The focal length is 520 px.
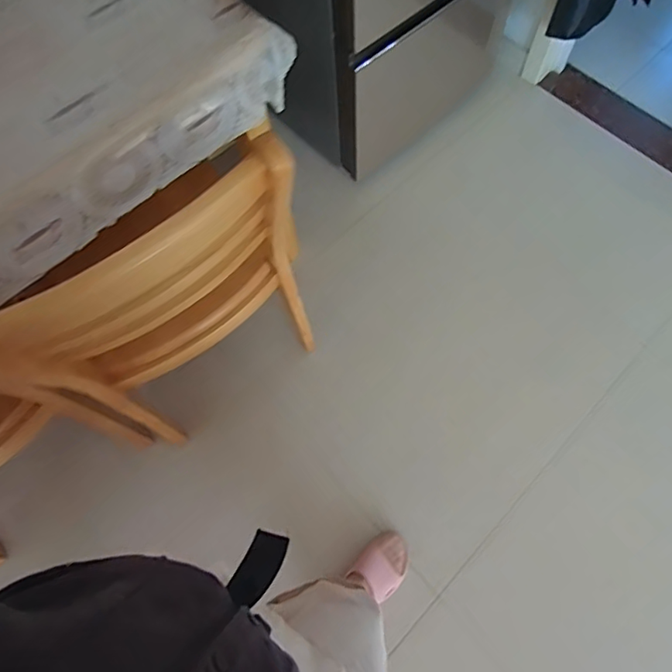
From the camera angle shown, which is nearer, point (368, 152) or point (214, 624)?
point (214, 624)

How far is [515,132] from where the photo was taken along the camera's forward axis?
160.6 cm

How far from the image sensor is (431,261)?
4.762ft

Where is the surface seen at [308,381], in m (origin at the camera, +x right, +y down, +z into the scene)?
(-0.072, 0.115, 1.419)

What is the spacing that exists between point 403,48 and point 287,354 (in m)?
1.072

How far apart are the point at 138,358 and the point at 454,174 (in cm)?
107.1

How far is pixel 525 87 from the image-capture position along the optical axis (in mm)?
1631

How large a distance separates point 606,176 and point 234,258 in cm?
134.0

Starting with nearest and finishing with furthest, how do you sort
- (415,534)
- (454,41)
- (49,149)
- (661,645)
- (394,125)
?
(49,149)
(415,534)
(661,645)
(454,41)
(394,125)

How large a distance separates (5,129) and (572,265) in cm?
150.7

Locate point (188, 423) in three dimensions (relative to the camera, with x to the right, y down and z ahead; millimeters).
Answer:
(-377, 215, 1380)

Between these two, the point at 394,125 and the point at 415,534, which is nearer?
the point at 415,534

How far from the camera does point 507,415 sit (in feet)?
4.411

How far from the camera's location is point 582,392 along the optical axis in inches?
50.90

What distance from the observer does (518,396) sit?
1.346 meters

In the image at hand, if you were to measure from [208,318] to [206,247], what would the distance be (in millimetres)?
342

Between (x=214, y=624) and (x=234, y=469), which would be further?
(x=234, y=469)

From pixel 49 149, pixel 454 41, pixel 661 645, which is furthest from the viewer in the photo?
pixel 454 41

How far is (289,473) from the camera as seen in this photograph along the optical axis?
4.541 ft

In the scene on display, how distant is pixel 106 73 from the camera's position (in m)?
0.740

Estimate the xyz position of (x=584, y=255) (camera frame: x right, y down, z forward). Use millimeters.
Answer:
(786, -258, 1586)

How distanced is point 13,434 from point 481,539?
3.230ft

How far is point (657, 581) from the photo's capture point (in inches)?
60.01
